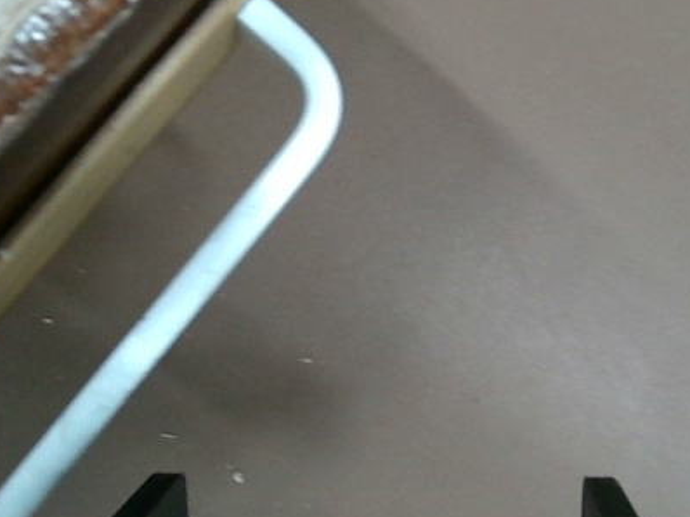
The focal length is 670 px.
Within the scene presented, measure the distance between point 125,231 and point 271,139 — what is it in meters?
0.070

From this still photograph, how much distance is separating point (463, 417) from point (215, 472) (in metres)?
0.107

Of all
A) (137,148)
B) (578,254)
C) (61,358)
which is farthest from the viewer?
(578,254)

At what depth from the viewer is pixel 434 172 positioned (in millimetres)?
296

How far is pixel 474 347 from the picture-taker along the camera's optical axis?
29.6cm

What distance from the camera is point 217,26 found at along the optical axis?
0.119m

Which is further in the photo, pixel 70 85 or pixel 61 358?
pixel 61 358

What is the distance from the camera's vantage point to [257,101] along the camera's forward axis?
0.290 m

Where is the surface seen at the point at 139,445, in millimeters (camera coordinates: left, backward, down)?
(82, -282, 75)

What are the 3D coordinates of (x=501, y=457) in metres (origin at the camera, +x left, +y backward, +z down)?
(-0.071, -0.296, 0.089)

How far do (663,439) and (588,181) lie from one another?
0.128 m

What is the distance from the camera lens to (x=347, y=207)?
11.49 inches

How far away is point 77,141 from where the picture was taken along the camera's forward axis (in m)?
0.110

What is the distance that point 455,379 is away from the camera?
0.295 meters

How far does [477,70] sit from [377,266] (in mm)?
100

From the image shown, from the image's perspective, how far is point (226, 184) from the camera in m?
0.288

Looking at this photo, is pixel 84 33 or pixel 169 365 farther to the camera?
pixel 169 365
